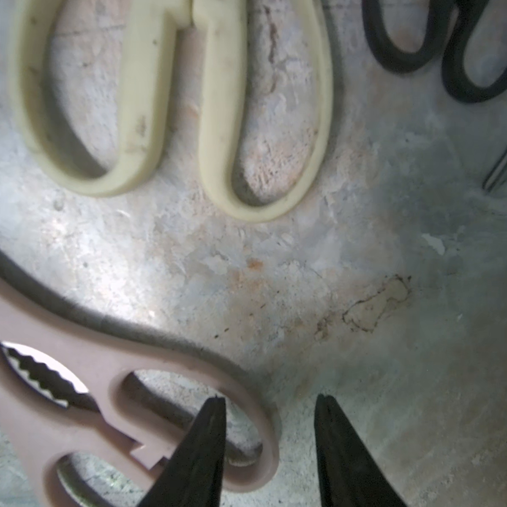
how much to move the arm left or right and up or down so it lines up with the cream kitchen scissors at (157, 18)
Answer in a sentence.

Move 3.0 cm left and 10.6 cm up to align with the cream kitchen scissors at (157, 18).

